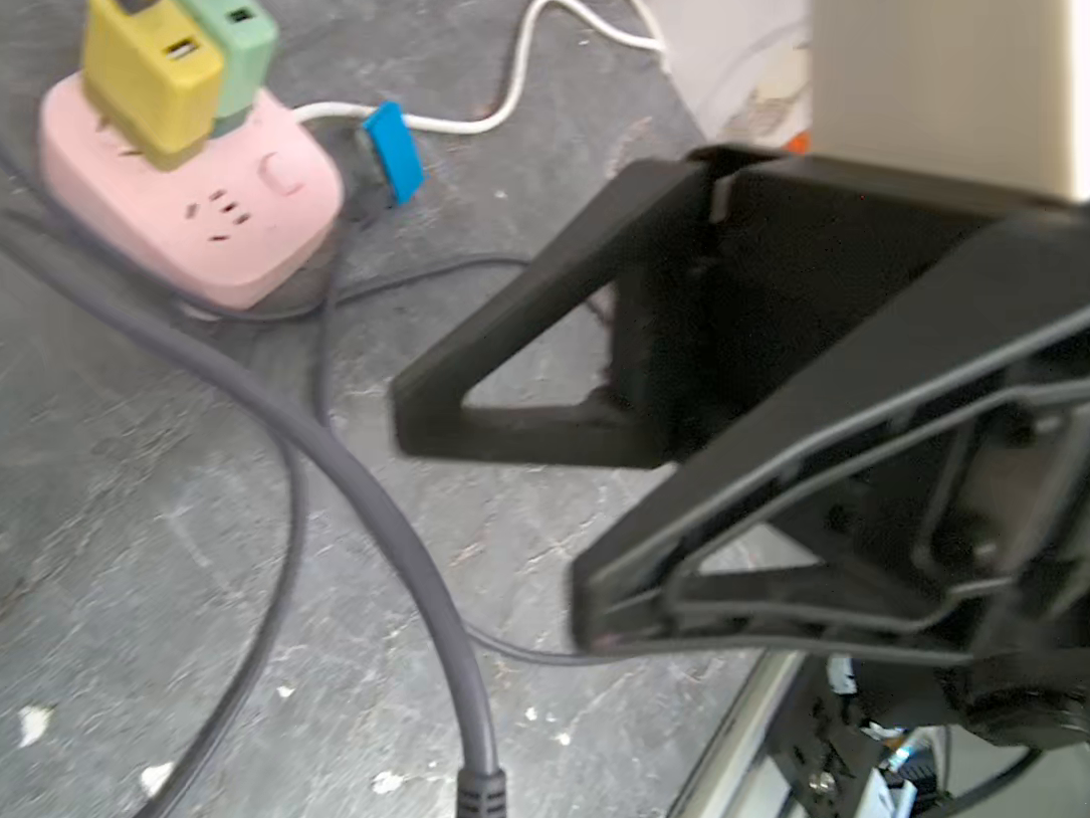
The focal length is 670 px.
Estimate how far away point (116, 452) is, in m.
0.249
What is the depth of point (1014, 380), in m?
0.090
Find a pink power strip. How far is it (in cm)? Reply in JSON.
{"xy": [221, 223], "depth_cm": 27.0}
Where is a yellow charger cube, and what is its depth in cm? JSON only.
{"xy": [154, 64], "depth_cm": 22.6}
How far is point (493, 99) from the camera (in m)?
0.442
